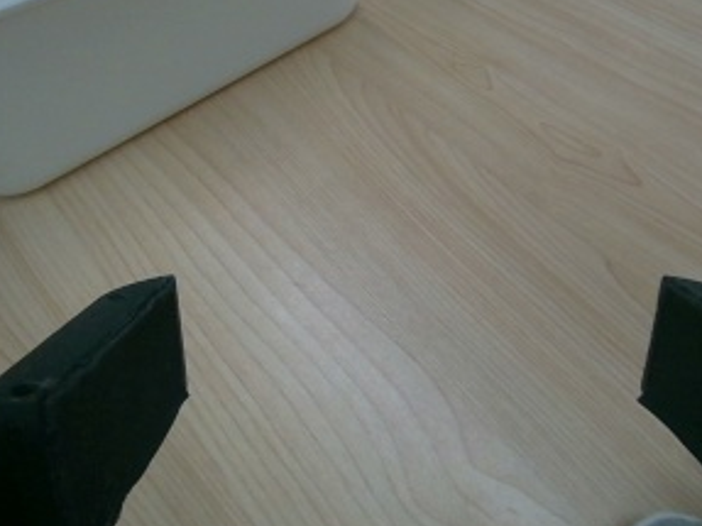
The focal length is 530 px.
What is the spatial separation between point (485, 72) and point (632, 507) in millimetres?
239

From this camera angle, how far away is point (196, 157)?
0.293 meters

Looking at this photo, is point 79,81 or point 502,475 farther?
point 79,81

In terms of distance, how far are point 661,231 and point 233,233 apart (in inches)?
8.02

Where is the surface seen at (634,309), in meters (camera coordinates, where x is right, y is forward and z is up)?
(0.122, 0.223, -0.020)

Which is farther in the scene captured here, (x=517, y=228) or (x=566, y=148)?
(x=566, y=148)

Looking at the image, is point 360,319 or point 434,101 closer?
point 360,319

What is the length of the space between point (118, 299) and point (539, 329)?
180 mm

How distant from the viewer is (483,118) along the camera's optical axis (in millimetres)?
292

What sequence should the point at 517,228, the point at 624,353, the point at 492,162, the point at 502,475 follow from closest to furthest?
the point at 502,475 → the point at 624,353 → the point at 517,228 → the point at 492,162

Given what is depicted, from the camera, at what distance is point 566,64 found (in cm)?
31.1

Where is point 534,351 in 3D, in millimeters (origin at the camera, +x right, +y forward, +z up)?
(76, 217, -36)

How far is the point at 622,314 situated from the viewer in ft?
0.729

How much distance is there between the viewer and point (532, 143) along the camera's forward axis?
27.9 cm

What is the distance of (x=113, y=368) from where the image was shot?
73 mm

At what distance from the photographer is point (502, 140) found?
28.2 centimetres

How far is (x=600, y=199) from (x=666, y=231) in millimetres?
33

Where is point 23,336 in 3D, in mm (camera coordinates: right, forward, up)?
(-146, 241, -33)

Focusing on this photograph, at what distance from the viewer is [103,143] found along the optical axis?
0.289 meters

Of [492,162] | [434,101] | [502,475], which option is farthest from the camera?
[434,101]

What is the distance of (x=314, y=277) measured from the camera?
24.5cm

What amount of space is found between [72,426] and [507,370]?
0.589 ft
